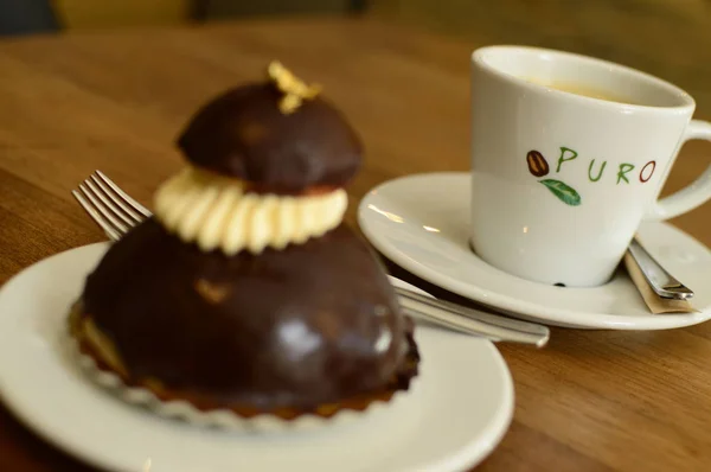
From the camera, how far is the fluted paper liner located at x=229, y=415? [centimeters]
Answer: I'd say 29.4 cm.
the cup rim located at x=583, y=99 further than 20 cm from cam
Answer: Yes
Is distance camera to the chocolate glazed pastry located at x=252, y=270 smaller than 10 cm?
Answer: No
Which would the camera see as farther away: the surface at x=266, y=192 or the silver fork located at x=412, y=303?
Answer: The silver fork located at x=412, y=303 is more distant.
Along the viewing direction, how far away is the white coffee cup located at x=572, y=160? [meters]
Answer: Somewhere near 0.415 m.
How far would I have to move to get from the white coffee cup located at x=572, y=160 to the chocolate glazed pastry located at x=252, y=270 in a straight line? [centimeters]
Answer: Just about 15.3 cm.
